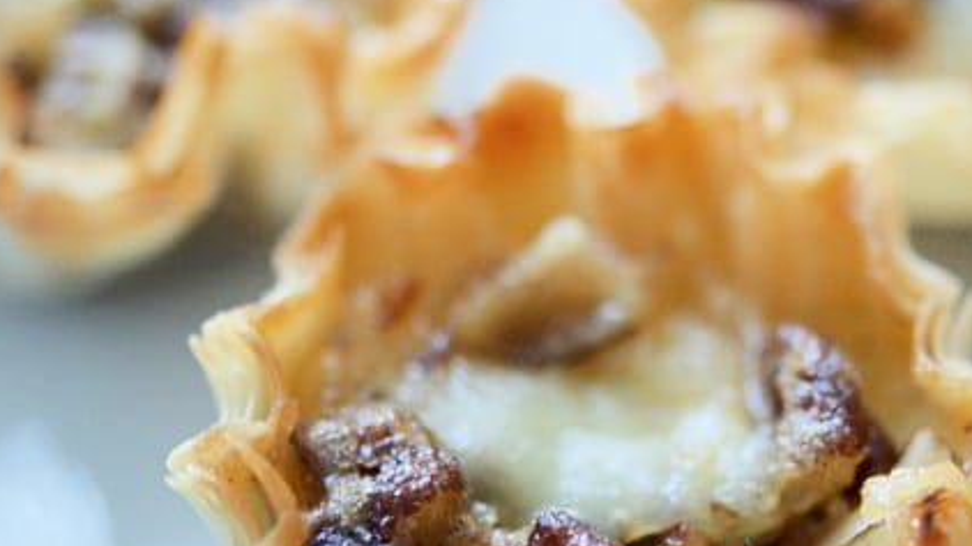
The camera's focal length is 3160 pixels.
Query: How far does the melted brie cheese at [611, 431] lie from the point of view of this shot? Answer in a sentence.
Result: The z-distance from the camera to the melted brie cheese at [611, 431] is 180mm.
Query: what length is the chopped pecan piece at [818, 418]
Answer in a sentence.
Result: From one end to the other, the chopped pecan piece at [818, 418] is roughly 10mm.
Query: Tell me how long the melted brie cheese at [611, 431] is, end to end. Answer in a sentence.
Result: Along its longest axis, the melted brie cheese at [611, 431] measures 22mm.
